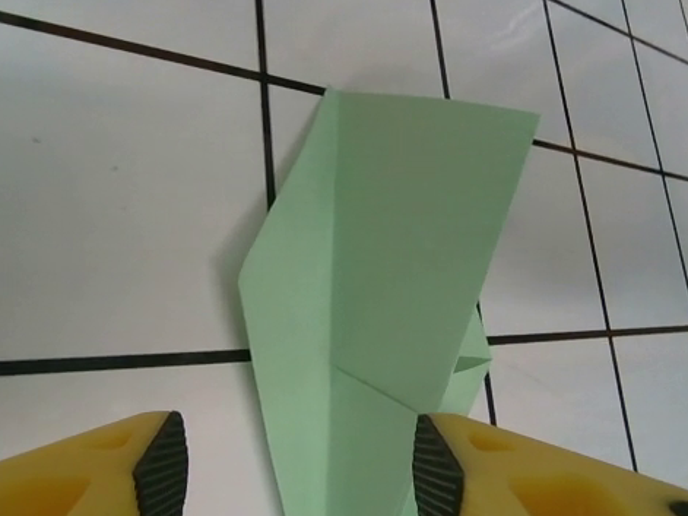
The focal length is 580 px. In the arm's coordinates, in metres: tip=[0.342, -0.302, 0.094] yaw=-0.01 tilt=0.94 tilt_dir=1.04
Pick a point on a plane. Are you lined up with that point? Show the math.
Plane: at (384, 269)
Where the gripper would land, going straight down: (129, 428)
Gap right in the image ≈ 0.081 m
Gap up in the image ≈ 0.053 m
Image right, in the arm's axes = (cos(yaw), sin(yaw)) = (cos(-0.01), sin(-0.01)) = (1.000, -0.010)
Image up, in the arm's axes = (-sin(yaw), cos(yaw)) = (0.010, 1.000)
Move = gap right · image right + gap up · image up = 0.081 · (1.000, -0.010) + 0.053 · (0.010, 1.000) = (0.082, 0.052) m
New position = tip + move = (0.342, -0.302) + (0.082, 0.052) = (0.424, -0.250) m
Distance to move = √(0.082² + 0.052²) = 0.097 m
Lined up (within 0.02 m)? 0.097 ≥ 0.02, so no
